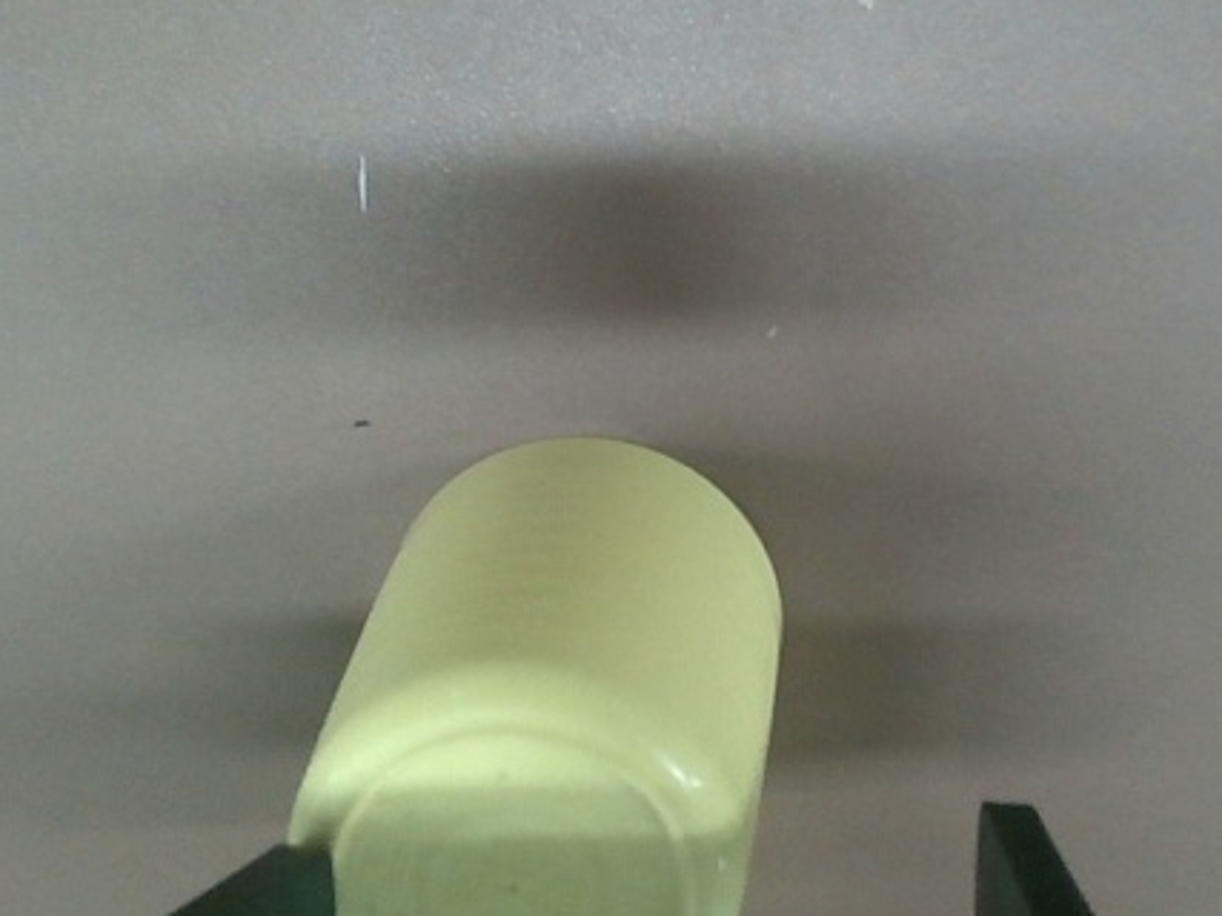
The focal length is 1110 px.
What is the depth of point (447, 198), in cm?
19.9
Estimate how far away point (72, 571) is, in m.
0.212
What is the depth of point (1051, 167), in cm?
20.1
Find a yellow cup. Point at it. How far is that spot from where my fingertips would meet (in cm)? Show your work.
Where the fingertips would meet: pixel (664, 828), depth ≈ 16.4 cm
Yellow cup: pixel (530, 794), depth ≈ 13.2 cm
Ahead = object depth - fingertip depth = 13.2 - 16.4 = -3.2 cm
Right of the fingertips ≈ -1.4 cm
Down from the fingertips ≈ -1.6 cm
Total distance = √(ahead² + right² + down²) = √((-3.2)² + (-1.4)² + (-1.6)²) = 3.8 cm
